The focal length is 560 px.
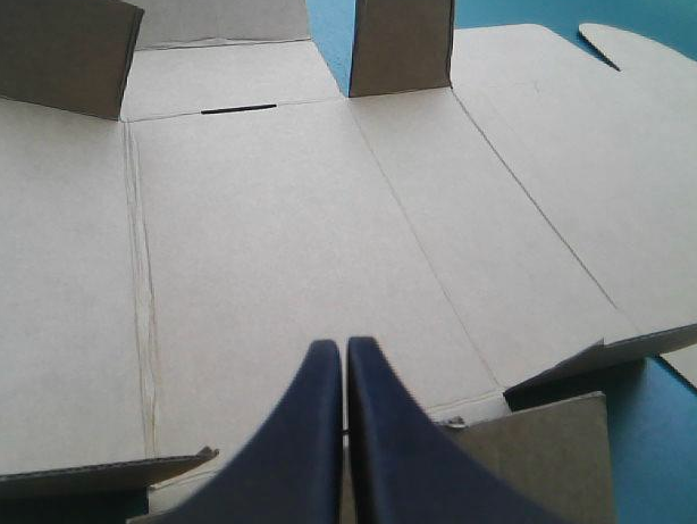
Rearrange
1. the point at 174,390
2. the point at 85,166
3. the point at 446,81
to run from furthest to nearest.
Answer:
the point at 446,81
the point at 85,166
the point at 174,390

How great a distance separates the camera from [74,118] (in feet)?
1.330

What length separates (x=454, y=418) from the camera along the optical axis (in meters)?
0.287

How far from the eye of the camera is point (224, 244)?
349 mm

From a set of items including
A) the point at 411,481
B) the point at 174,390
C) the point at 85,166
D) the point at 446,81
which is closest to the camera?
the point at 411,481

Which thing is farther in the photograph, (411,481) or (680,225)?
(680,225)

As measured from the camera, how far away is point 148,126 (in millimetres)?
410

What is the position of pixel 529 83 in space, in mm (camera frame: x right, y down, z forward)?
(166, -164, 514)

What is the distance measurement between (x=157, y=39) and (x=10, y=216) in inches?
8.80

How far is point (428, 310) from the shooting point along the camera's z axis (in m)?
0.337

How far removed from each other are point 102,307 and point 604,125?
0.422 meters

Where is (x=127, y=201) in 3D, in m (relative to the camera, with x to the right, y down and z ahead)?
(-0.143, -0.039, 0.362)

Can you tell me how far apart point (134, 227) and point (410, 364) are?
0.617 feet

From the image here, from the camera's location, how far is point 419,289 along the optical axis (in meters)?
0.346

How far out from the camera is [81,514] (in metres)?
0.246

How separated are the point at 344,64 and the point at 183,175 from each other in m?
0.198

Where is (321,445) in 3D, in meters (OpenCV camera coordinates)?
(-0.004, 0.025, 0.079)

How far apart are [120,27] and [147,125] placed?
0.069 metres

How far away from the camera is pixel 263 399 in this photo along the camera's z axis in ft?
0.952

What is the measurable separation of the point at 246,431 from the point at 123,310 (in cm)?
9.9

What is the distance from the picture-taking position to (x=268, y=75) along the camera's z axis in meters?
0.471

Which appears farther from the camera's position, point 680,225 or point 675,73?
point 675,73
